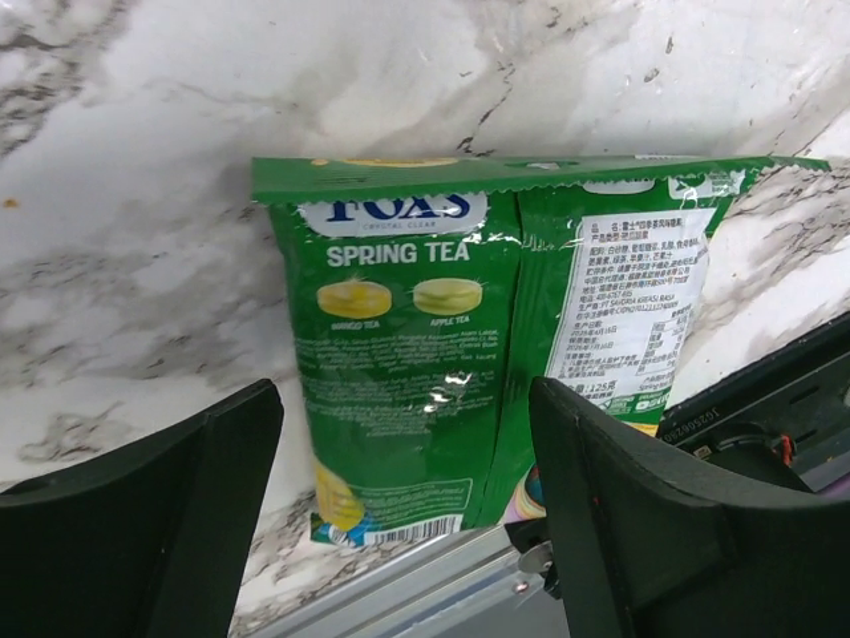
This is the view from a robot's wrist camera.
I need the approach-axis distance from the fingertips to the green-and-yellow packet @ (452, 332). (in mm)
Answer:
7 millimeters
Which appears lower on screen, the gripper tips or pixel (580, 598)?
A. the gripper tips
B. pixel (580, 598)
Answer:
B. pixel (580, 598)
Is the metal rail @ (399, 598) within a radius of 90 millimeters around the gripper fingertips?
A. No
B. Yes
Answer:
A. No
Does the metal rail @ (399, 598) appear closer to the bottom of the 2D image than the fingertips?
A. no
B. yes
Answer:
B. yes
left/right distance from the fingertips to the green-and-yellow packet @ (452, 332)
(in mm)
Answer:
Right by 13 millimeters
